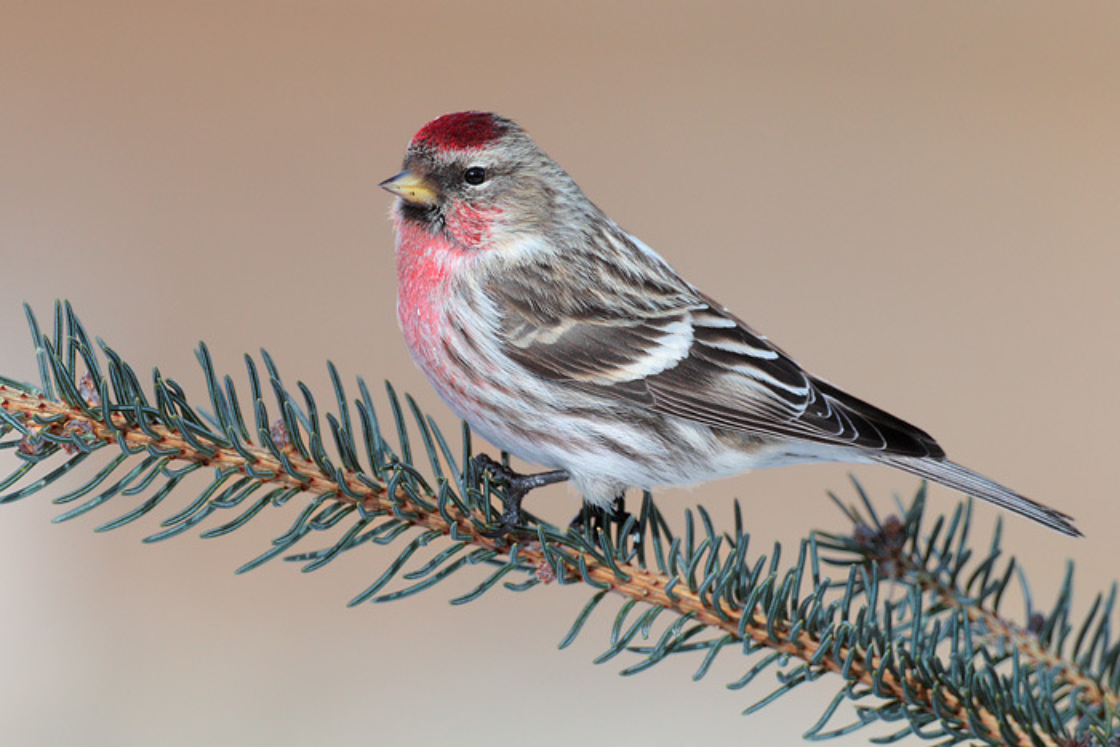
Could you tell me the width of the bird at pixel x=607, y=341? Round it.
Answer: 5 centimeters
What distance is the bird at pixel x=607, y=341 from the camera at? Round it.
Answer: 24 centimeters
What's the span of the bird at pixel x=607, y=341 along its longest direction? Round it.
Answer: 12 centimeters
